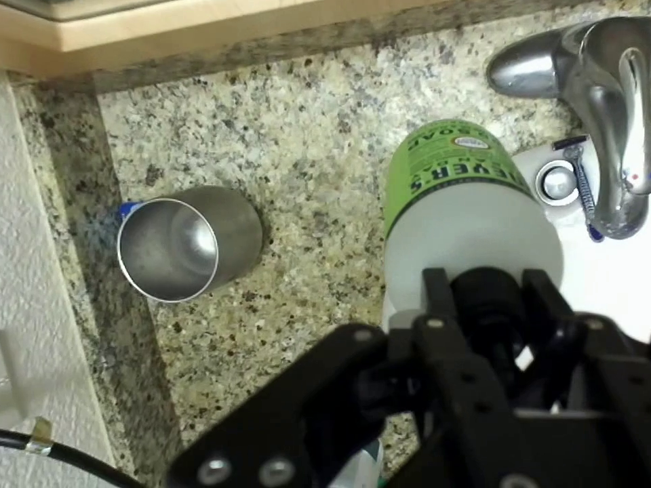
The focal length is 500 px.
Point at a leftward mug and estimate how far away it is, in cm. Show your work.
Location: (227, 227)
Edge pixels: (117, 261), (262, 227)
Apparent size = √((262 − 117)² + (261 − 227)²) = 149 px
Real size ≈ 11.6 cm
Depth = focal length × real size / apparent size = 500 × 11.6 / 149 = 38.9 cm
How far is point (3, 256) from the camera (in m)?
0.37
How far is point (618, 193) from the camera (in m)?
0.36
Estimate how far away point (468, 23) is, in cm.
41.9
